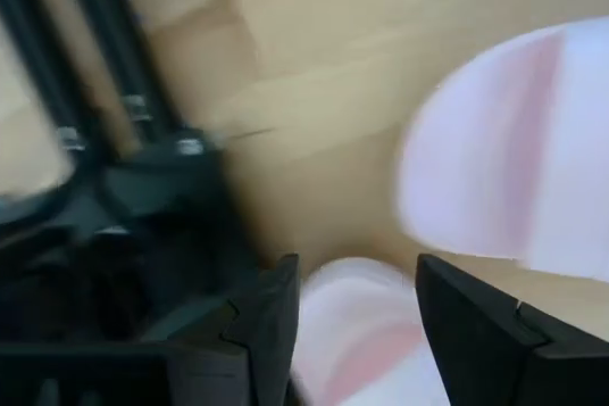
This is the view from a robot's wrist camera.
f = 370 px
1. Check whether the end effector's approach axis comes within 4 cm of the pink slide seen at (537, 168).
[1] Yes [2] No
[2] No
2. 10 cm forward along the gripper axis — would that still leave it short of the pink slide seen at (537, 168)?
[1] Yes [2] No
[2] No
